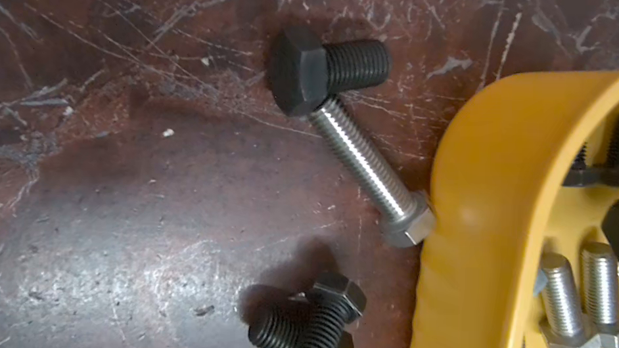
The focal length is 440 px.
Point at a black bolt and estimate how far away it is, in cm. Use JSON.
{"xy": [315, 70], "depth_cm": 13.6}
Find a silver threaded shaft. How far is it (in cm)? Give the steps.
Location: (560, 295)
Opposite edges: (551, 253), (568, 337)
Span in the image = sqrt((568 - 551)^2 + (337 - 253)^2) = 86 px
Actual span: about 4.2 cm
Depth = focal length * actual span / span in the image = 440 * 4.2 / 86 = 21.5 cm
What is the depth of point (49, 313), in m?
0.15
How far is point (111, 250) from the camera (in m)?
0.15
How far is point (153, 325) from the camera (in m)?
0.17
